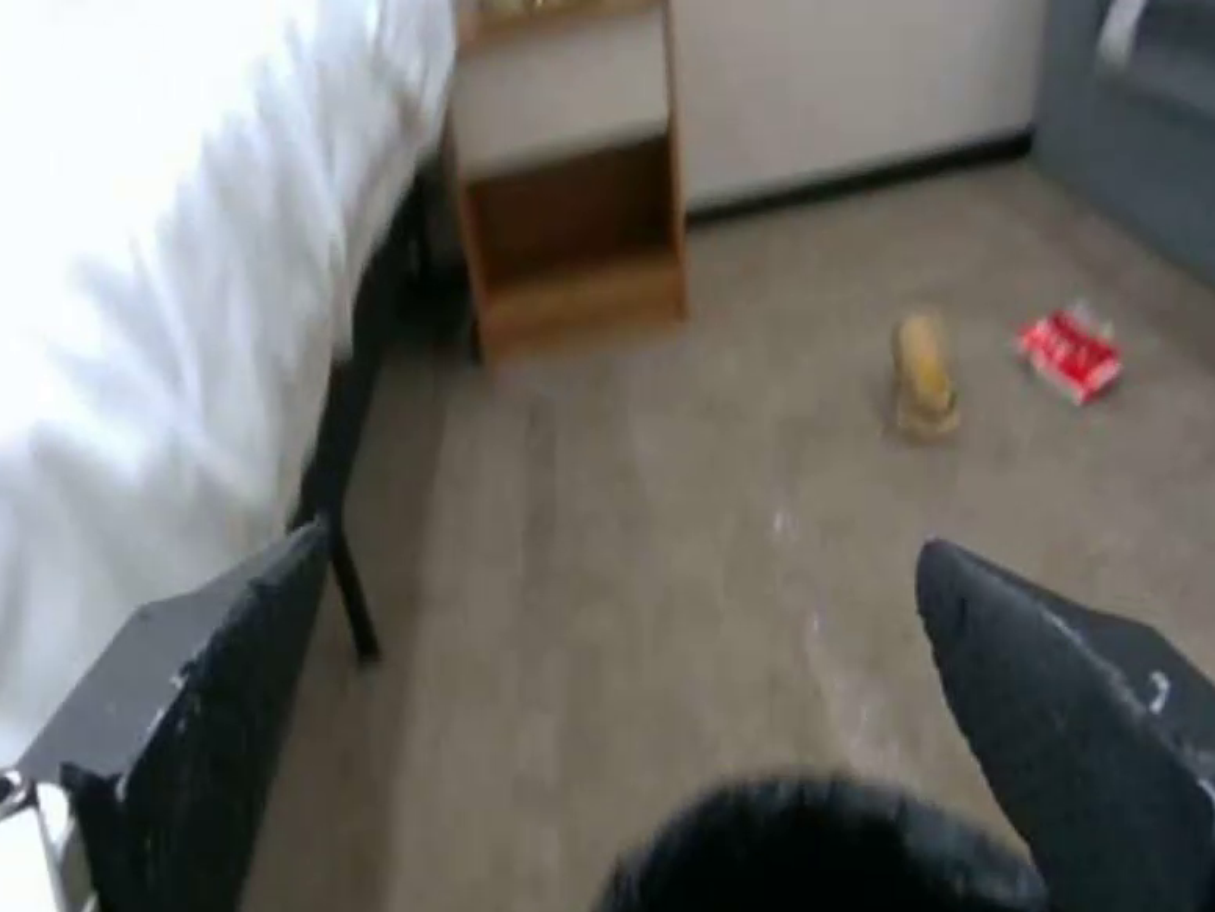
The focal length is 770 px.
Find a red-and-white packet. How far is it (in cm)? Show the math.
Pixel: (1068, 353)
Endpoints: (1040, 319), (1108, 388)
Apparent span = √((1108 − 1040)² + (388 − 319)²) = 97 px
Actual span ≈ 14.7 cm
Distance from the camera = focal length × actual span / apparent span = 770 × 14.7 / 97 = 116.7 cm
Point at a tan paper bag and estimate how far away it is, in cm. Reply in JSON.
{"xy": [922, 378], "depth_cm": 107.8}
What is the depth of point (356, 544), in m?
1.16
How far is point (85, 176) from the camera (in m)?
0.37
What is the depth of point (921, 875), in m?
0.38
